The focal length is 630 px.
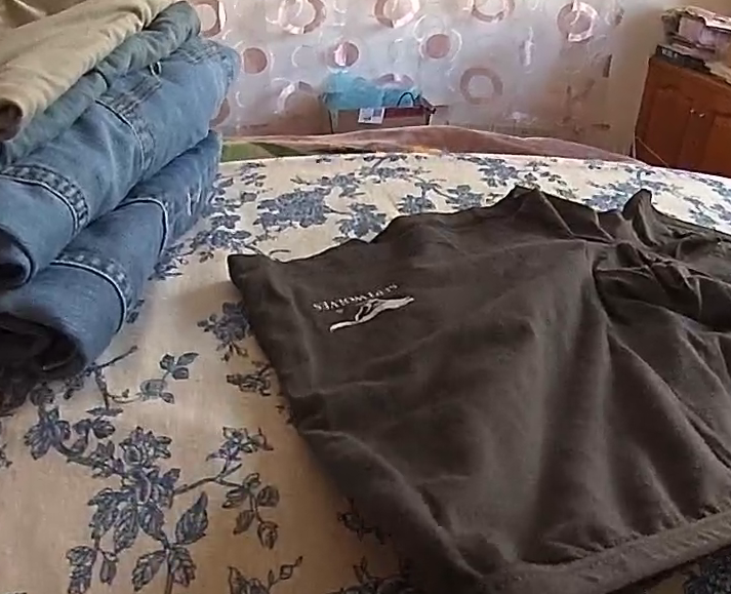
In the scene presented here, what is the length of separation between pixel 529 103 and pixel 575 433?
213.9 cm

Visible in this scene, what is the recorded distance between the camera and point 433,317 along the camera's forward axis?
27.3 cm

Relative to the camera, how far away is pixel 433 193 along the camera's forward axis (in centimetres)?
43.2

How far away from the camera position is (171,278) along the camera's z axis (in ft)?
1.061

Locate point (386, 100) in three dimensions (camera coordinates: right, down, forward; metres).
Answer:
(0.049, -0.654, 2.018)

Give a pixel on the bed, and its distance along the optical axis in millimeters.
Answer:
[62, 489], 196 millimeters

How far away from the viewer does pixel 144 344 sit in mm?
270

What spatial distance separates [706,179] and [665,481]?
0.461 m

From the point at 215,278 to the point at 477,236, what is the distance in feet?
0.478

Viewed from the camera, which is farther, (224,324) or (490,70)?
(490,70)

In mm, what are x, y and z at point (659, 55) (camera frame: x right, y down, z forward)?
(1039, -972, 2085)

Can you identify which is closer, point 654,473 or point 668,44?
point 654,473

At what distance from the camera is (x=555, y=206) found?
0.380m

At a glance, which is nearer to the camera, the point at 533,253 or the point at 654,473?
the point at 654,473

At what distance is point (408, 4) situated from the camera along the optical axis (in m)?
1.977

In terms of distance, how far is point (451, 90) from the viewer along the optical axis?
83.36 inches

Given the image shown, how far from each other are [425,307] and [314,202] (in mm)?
158

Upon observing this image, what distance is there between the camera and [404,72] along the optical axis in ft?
6.833
